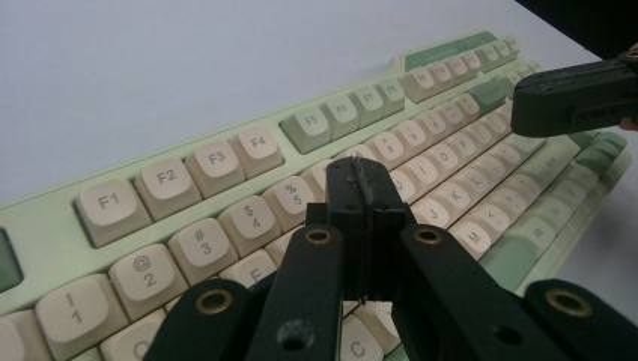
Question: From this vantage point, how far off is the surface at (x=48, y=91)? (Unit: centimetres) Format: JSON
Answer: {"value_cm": 16.8}

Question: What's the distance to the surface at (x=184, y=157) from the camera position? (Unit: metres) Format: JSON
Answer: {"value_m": 0.124}

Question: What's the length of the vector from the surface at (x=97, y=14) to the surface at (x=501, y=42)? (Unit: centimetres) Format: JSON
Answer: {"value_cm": 28.6}

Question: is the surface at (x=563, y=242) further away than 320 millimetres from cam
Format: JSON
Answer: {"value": false}

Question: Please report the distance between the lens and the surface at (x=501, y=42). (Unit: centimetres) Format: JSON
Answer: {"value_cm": 24.8}

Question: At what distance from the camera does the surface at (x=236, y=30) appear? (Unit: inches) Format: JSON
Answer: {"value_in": 9.4}

